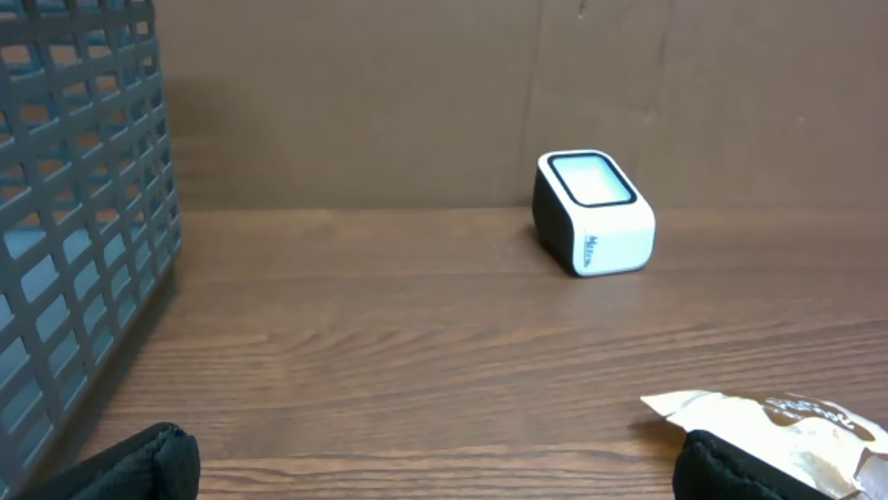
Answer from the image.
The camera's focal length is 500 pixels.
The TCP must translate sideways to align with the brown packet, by 193 millimeters to the right.
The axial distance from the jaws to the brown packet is 128 millimeters.
